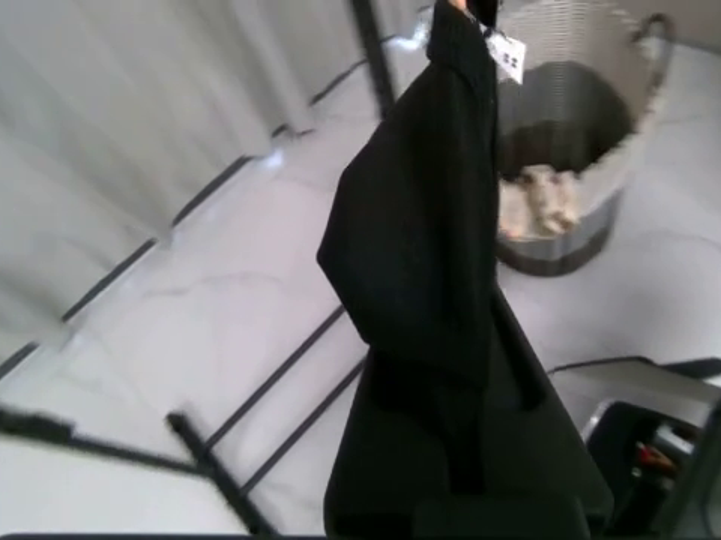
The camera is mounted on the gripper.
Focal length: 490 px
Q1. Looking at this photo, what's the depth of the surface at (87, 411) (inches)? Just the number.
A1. 50.3

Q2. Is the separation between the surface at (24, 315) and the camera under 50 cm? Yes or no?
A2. No

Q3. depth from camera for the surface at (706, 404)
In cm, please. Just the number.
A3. 71.2

